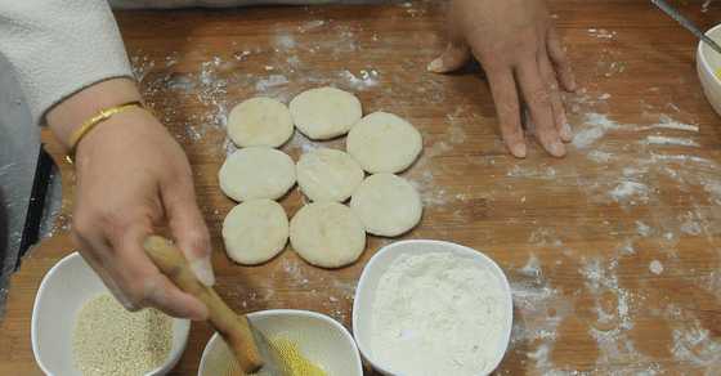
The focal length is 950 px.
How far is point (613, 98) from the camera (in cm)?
92.7
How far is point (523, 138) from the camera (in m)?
0.888
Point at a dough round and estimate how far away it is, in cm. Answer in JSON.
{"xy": [327, 235], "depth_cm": 82.0}
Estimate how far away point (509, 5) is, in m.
0.885
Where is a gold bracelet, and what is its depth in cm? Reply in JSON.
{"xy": [94, 124], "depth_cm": 67.6}
